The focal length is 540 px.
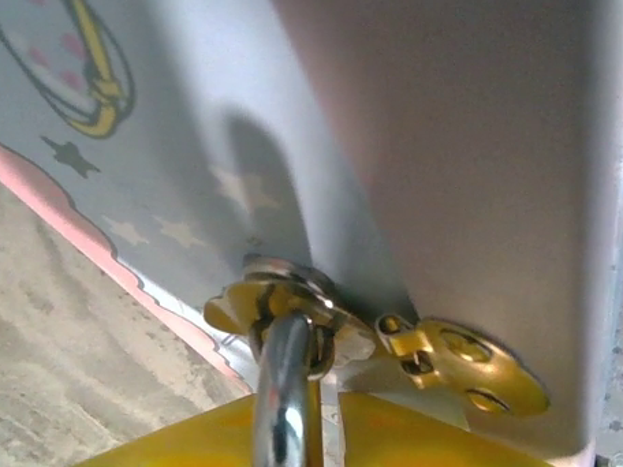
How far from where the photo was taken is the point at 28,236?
0.303ft

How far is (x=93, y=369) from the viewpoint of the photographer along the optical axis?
11.1 cm

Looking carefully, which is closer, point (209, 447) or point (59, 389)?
point (209, 447)

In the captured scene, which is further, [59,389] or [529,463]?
[59,389]

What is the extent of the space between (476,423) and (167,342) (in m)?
0.073

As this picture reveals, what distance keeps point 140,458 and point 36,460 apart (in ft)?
0.167

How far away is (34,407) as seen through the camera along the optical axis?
10.1 centimetres

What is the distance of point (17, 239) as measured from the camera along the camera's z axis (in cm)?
9.1

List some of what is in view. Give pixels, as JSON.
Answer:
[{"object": "pastel tin", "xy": [428, 96]}]

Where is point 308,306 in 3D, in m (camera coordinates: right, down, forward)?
(0.000, 0.010, 0.073)

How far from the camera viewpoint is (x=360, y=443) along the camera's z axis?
0.072 meters

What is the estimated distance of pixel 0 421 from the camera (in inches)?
3.78

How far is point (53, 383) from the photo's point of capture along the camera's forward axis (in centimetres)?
10.3

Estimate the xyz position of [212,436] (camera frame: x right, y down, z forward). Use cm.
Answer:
(-1.4, 2.8, 7.4)

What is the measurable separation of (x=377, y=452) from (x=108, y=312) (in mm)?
66

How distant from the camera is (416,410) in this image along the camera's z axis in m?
0.089

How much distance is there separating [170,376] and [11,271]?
5.0 centimetres
